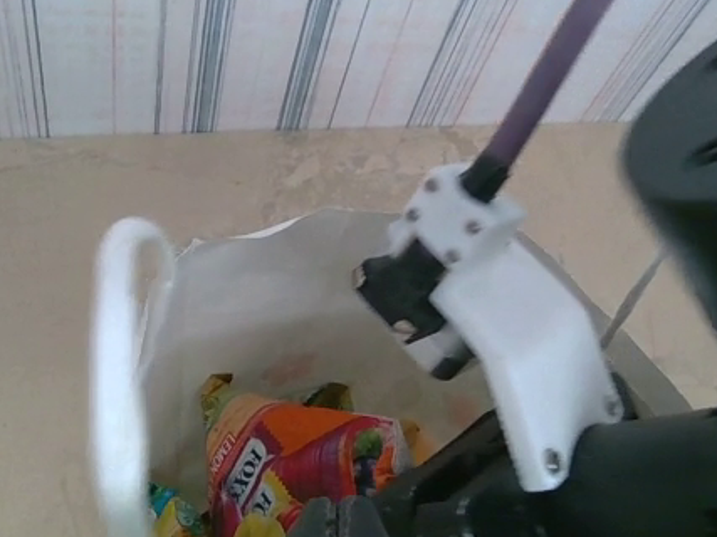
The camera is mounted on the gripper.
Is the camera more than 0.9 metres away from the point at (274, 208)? No
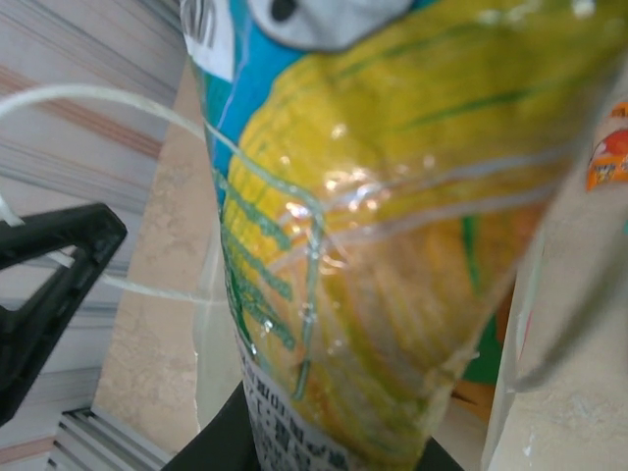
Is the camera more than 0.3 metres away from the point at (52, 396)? Yes
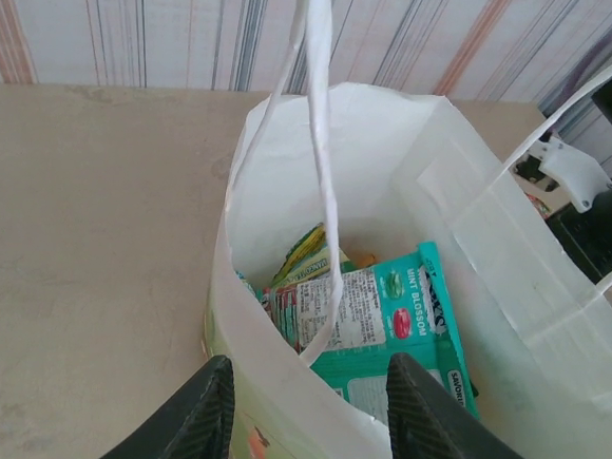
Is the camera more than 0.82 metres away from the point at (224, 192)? No
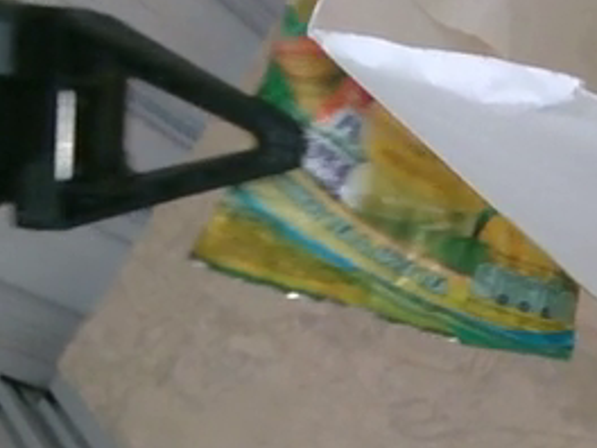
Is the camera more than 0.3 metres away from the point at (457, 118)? No
